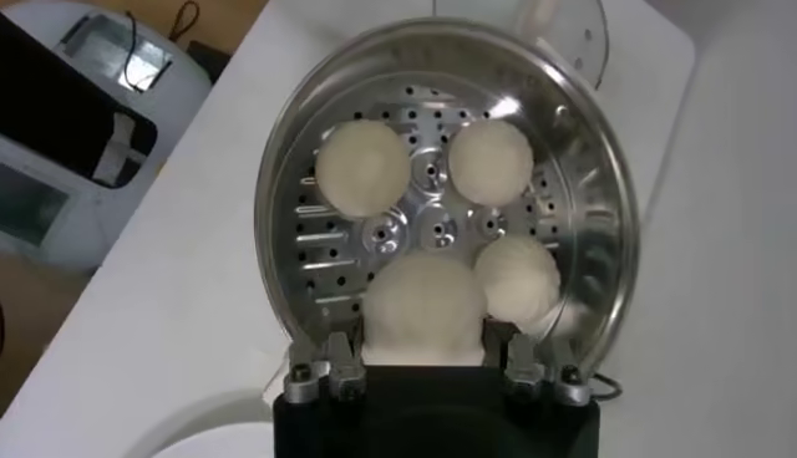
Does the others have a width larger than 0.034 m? yes
